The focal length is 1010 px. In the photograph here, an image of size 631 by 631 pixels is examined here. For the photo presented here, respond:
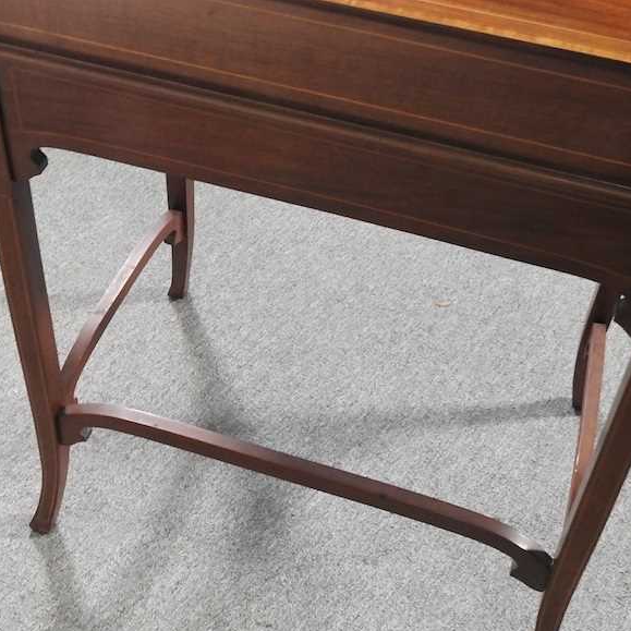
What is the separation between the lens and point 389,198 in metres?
0.78

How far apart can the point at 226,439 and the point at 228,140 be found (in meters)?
0.43

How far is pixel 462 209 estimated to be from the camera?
0.76 metres

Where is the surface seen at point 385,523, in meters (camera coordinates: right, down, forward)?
(0.09, 0.27, 1.34)

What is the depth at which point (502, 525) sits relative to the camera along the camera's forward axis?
1.06m

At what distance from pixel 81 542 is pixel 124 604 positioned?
104mm

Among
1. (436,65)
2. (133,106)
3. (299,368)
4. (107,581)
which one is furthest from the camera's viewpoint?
(299,368)

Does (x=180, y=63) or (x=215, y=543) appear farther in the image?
(x=215, y=543)

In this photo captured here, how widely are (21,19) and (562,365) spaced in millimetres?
1024

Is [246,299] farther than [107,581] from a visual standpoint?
Yes

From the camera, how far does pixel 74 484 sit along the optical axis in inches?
53.2

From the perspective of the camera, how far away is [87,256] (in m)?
1.65

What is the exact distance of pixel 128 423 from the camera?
1.13 metres

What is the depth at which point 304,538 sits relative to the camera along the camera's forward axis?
1.31m

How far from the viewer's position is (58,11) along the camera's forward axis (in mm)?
733

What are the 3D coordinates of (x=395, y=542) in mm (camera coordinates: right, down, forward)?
(102, 288, 1316)

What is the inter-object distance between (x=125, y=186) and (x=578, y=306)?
797 millimetres

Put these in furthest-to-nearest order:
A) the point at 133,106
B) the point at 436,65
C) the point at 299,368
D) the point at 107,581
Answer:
the point at 299,368, the point at 107,581, the point at 133,106, the point at 436,65

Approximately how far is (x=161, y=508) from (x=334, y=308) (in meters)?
0.43

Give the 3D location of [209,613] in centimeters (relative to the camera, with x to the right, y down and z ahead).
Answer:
(-13, 35, 124)

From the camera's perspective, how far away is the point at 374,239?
1703mm

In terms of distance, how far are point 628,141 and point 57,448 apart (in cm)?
78

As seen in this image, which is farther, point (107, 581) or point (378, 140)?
point (107, 581)
